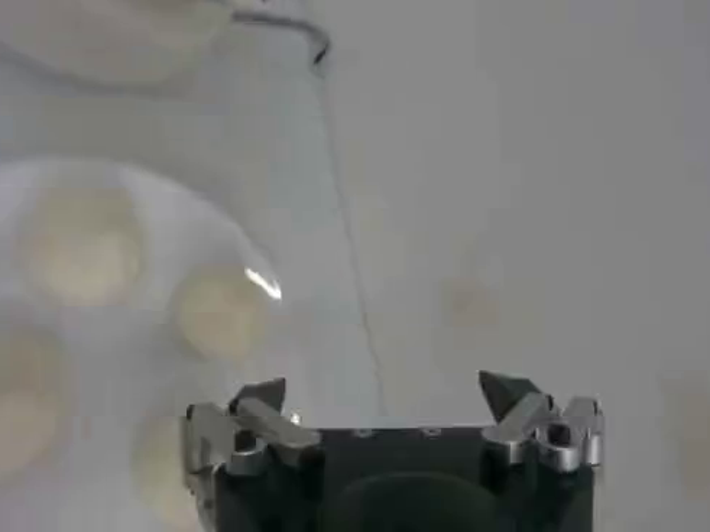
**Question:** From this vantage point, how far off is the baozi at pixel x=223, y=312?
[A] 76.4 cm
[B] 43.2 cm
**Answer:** B

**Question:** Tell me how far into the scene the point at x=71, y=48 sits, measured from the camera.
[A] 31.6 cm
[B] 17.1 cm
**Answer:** A

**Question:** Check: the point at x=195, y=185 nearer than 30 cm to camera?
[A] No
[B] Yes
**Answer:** A

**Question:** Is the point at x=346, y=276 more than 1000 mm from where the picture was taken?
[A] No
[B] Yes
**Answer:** A

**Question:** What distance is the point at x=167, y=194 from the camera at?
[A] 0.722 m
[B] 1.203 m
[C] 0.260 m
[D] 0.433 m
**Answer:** D

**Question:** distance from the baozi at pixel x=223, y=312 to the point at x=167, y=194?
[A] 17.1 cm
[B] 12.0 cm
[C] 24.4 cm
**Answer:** B

